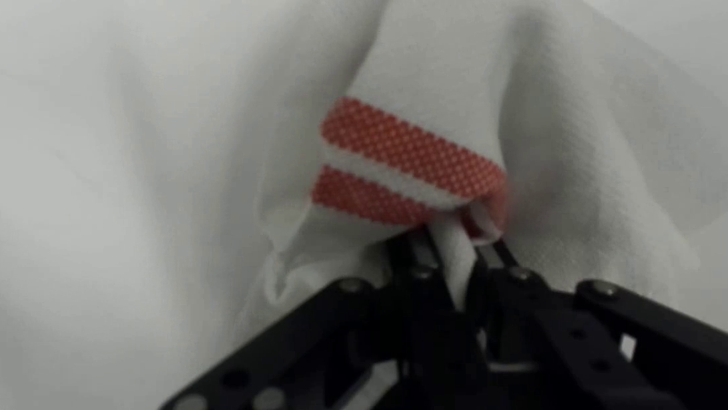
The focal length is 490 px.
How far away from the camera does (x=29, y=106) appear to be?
0.162m

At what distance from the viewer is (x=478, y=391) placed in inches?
3.21

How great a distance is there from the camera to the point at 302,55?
0.504ft

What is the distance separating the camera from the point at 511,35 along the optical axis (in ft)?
0.496

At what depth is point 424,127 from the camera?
136 mm

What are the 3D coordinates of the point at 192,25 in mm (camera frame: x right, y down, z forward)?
(-58, -61, 164)

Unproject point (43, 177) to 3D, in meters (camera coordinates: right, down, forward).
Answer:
(-0.110, -0.010, 0.165)

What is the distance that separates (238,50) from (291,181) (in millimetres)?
50

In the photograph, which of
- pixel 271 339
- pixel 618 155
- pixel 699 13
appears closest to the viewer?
pixel 271 339

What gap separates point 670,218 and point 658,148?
25 millimetres

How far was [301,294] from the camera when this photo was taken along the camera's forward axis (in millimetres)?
161

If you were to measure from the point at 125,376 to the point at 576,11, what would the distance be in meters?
0.202

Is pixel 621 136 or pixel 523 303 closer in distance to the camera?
pixel 523 303

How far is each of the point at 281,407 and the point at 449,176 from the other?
7.9cm

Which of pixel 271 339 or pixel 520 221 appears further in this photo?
pixel 520 221

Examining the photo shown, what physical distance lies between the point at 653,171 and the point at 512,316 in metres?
0.094

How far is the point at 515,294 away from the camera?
12.2 cm

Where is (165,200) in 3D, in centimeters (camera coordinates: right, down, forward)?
(-7.0, -0.2, 17.0)

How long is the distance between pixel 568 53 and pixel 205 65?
4.65 inches

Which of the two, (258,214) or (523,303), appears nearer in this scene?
(523,303)

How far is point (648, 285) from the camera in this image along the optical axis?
0.519ft

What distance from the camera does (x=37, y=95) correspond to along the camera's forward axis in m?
0.162

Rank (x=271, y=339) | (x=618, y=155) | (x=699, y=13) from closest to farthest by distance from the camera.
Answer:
(x=271, y=339) < (x=618, y=155) < (x=699, y=13)
